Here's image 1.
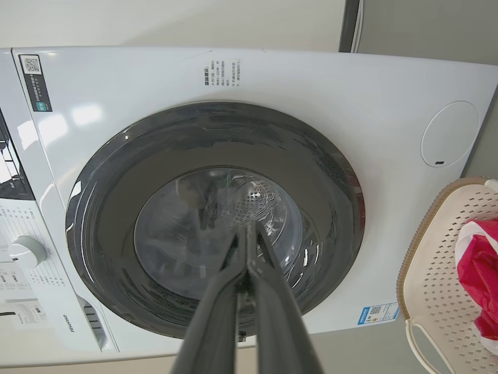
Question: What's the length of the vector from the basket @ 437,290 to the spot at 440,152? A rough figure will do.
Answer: 24 cm

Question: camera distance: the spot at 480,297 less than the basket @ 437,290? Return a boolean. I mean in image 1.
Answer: true

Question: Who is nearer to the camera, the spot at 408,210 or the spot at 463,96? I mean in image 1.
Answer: the spot at 463,96

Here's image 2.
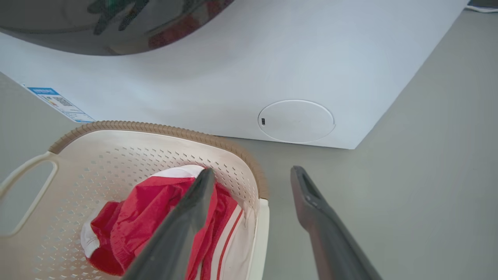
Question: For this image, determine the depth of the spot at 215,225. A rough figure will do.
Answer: 24 cm

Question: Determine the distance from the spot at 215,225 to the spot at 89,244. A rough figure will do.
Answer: 17 cm

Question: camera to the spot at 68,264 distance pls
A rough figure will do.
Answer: 24 cm

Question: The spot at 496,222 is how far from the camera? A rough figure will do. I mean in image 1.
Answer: 36 cm

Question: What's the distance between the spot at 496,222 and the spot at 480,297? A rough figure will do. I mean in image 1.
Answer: 11 cm

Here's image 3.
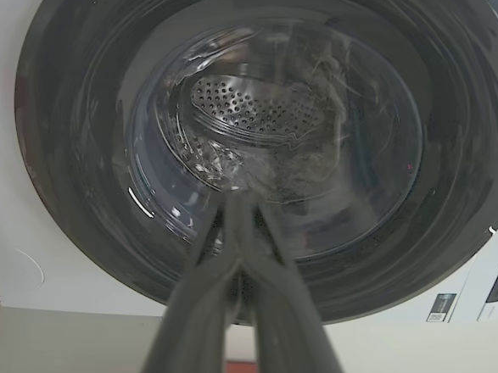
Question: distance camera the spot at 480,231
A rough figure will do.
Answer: 43 cm

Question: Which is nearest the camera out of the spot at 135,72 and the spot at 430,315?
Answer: the spot at 135,72

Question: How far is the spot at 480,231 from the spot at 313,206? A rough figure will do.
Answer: 18 cm

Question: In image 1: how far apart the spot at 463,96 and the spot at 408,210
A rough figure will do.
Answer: 20 cm

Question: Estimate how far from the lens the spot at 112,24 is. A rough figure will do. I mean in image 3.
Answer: 34 cm

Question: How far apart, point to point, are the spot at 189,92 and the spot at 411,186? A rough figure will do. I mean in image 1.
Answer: 40 cm

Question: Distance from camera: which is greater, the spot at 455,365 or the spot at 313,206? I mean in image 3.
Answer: the spot at 455,365

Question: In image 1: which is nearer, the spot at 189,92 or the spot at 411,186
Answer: the spot at 189,92

